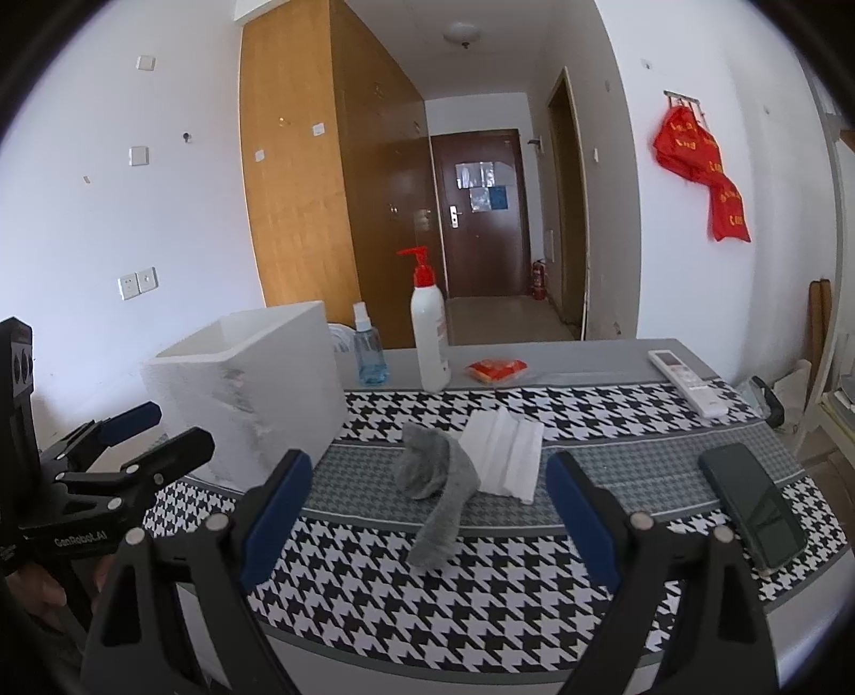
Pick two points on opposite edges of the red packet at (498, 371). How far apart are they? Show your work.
True size ~ 8.1 cm
Endpoints: (466, 371), (521, 371)
Apparent size = 521 - 466 = 55 px
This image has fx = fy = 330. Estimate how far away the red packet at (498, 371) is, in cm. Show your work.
Depth = focal length * true size / apparent size = 330 * 8.1 / 55 = 48.6 cm
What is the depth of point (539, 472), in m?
0.290
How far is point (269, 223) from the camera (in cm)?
141.1
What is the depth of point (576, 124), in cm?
147.4
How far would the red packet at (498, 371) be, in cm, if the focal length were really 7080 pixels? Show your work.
Depth = focal length * true size / apparent size = 7080 * 8.1 / 55 = 1042.7 cm
